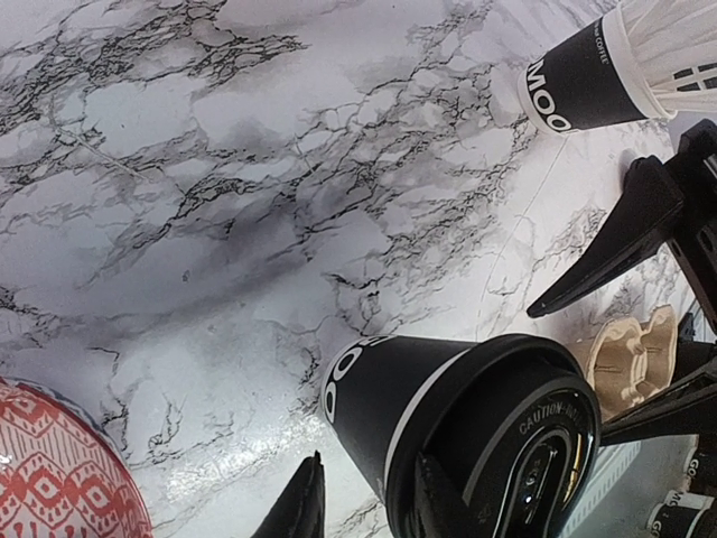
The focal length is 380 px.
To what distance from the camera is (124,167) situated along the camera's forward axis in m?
0.152

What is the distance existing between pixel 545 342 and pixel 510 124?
20.4cm

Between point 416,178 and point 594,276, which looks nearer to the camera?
point 594,276

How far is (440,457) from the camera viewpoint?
95 millimetres

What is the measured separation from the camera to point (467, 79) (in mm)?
240

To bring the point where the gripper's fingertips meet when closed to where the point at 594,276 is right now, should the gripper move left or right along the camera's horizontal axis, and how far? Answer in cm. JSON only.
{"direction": "right", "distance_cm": 8.6}

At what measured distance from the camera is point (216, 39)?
6.59 inches

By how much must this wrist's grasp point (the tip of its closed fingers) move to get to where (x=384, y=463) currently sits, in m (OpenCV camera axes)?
(0.005, 0.004, 0.013)

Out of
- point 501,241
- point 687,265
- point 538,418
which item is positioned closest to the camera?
point 538,418

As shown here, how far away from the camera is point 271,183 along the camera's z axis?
0.184 metres

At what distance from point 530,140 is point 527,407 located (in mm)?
240

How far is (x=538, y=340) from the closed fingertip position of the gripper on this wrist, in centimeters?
6.8

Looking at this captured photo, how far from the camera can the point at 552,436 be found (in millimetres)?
104

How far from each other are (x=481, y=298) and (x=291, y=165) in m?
0.146

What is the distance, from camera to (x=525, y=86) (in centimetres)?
25.3

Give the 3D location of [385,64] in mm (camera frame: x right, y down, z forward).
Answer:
(13, -133, 212)

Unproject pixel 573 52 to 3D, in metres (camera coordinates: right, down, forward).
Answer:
(0.143, -0.155, 0.203)

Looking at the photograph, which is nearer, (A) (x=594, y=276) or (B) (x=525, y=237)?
(A) (x=594, y=276)

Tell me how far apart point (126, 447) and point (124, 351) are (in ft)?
0.166

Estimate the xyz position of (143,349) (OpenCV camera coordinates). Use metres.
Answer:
(-0.106, 0.034, 0.157)

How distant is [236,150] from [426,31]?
0.160 m

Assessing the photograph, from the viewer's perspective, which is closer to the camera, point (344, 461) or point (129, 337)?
point (129, 337)

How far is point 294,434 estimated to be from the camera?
0.189 meters

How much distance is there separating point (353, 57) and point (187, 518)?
0.923 ft

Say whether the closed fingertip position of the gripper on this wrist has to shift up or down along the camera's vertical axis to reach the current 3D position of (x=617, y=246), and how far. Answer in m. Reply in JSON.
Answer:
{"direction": "up", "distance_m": 0.064}

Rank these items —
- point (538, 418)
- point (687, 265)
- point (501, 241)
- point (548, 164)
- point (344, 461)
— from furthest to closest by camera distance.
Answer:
point (548, 164), point (501, 241), point (344, 461), point (687, 265), point (538, 418)

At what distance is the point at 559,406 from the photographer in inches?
4.08
